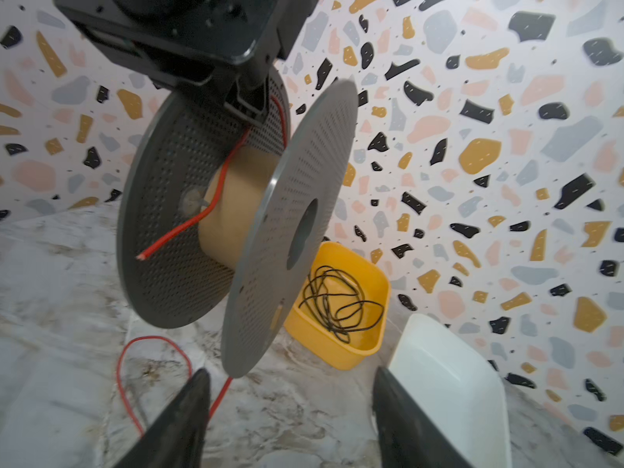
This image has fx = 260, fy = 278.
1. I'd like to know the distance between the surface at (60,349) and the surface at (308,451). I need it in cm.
about 30.8 cm
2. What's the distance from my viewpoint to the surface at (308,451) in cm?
about 31.4 cm
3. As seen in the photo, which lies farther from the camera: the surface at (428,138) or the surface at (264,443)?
the surface at (428,138)
